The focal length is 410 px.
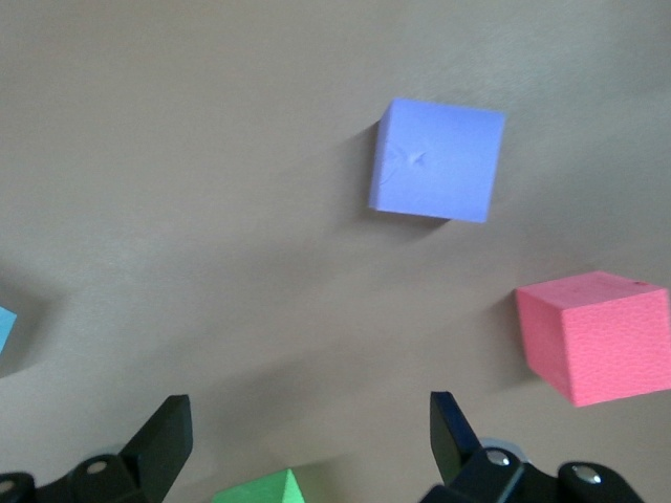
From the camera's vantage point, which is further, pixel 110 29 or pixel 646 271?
pixel 646 271

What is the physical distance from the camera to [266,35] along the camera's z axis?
26.5cm

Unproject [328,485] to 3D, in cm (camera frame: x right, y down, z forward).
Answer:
(-0.7, 17.7, 30.7)

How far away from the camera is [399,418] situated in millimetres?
300

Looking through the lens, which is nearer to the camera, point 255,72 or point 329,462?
point 255,72

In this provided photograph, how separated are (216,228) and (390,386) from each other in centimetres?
16.9

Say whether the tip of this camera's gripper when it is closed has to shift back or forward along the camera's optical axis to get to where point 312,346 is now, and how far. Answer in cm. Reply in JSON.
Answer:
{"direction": "forward", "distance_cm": 12.9}

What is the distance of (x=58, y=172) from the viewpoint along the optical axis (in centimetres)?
27.7

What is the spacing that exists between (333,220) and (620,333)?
185mm

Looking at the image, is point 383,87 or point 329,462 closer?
point 383,87

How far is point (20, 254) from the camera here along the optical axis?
0.285 metres

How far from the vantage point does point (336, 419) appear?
0.300 m

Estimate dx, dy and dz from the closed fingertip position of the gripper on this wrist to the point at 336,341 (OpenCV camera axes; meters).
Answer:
(0.009, 0.003, 0.128)

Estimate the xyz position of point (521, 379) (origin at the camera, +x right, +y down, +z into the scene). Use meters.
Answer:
(0.135, 0.093, 0.297)

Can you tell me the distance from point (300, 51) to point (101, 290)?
0.217m

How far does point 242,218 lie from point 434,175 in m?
0.135

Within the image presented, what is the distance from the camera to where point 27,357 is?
295 mm

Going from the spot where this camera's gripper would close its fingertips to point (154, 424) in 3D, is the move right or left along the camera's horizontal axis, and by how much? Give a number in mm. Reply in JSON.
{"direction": "left", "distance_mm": 46}

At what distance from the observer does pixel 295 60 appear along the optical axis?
0.267m

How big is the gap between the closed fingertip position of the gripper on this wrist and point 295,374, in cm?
13.6

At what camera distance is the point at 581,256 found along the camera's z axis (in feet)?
0.934

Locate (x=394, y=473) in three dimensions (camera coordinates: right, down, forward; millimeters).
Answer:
(43, 167, 306)

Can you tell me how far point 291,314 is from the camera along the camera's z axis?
0.290 metres

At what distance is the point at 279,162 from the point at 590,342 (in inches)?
8.71

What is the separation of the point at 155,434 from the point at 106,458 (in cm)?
1.5
